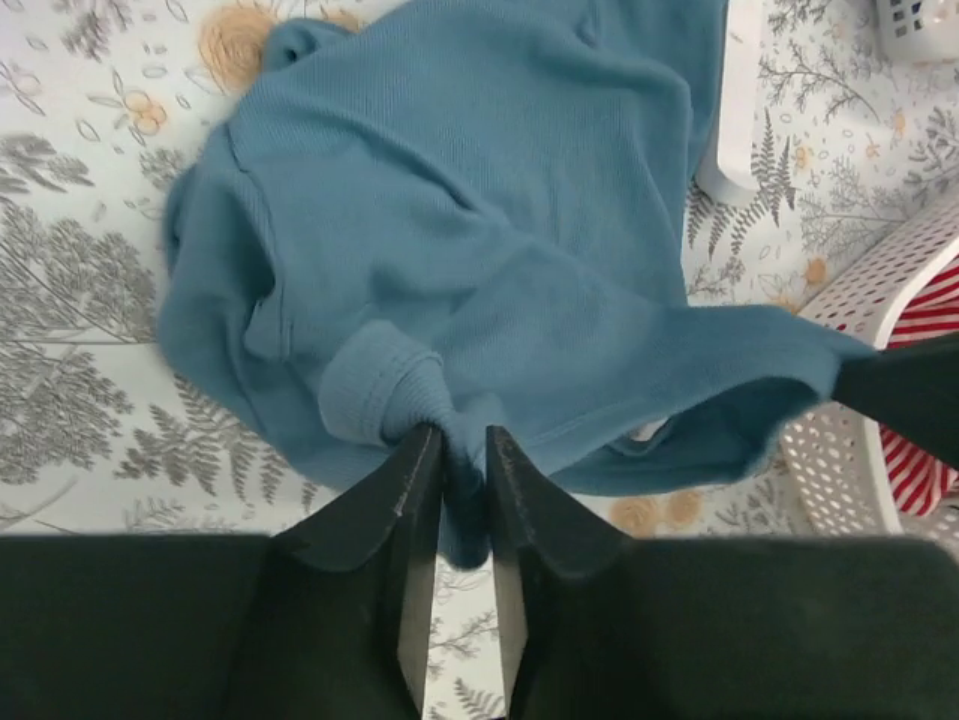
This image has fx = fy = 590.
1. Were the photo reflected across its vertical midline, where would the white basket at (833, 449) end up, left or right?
left
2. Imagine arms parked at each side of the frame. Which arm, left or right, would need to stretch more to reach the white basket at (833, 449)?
left
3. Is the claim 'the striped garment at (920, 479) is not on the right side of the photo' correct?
no
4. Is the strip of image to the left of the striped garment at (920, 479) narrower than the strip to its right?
no
